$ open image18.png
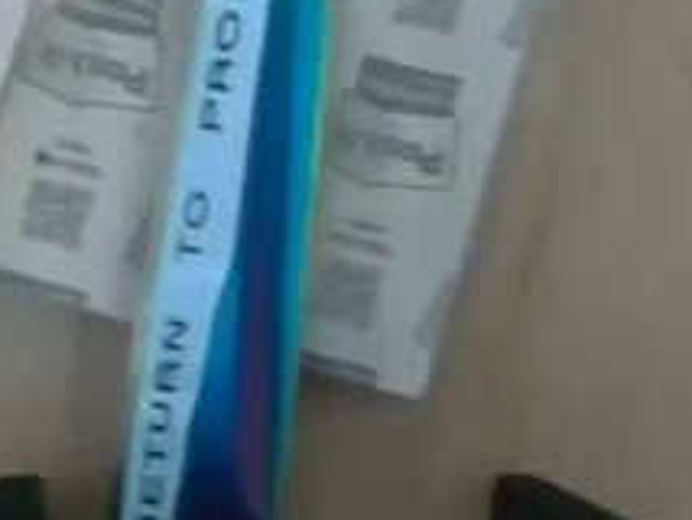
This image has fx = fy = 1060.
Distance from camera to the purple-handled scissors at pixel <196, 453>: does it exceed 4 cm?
yep

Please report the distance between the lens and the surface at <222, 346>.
8.8 cm

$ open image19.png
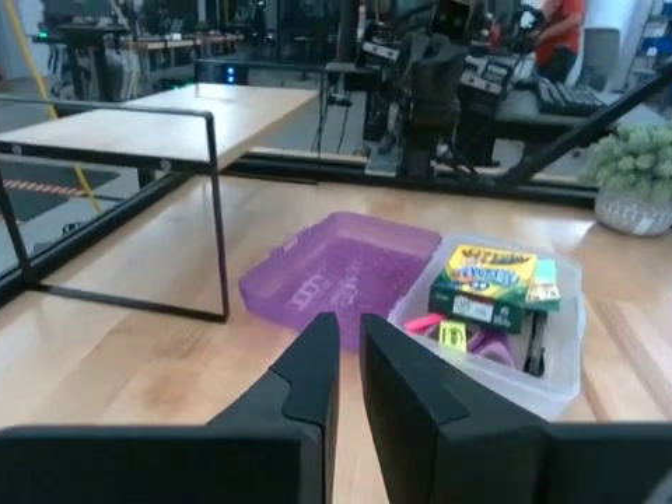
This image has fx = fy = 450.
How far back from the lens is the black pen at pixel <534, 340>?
37.4 cm

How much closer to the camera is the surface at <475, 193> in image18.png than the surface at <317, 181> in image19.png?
65.1 cm

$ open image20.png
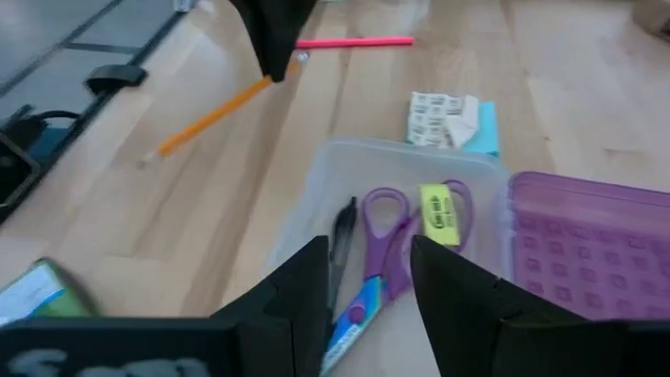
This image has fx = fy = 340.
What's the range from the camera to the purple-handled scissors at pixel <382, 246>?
21.8 cm

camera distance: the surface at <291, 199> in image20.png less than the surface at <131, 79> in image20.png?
yep

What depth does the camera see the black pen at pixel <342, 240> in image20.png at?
22.7 cm

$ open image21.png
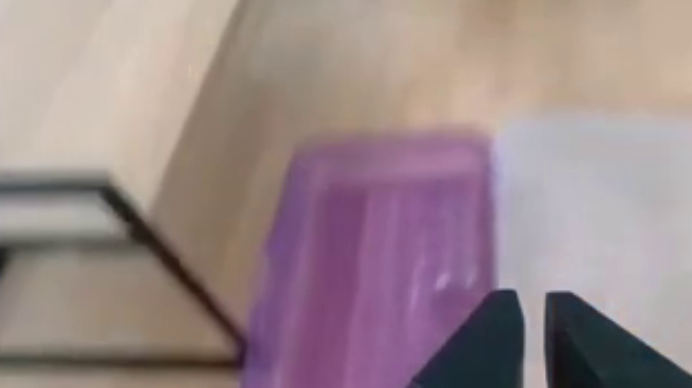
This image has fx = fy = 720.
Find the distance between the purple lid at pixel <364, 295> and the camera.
43.5 cm

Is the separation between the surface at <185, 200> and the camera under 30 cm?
nope

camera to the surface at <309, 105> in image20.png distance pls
32.8 cm

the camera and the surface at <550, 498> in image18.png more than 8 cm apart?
yep

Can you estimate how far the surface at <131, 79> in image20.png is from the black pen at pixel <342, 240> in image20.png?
28.8 cm

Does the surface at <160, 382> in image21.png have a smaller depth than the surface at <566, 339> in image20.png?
nope

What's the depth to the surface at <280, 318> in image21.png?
43.3 cm

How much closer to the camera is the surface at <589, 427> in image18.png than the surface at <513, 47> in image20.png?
27.9 cm

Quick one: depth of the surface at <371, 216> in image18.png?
9.5 cm

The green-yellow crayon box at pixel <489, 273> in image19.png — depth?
39.5 cm

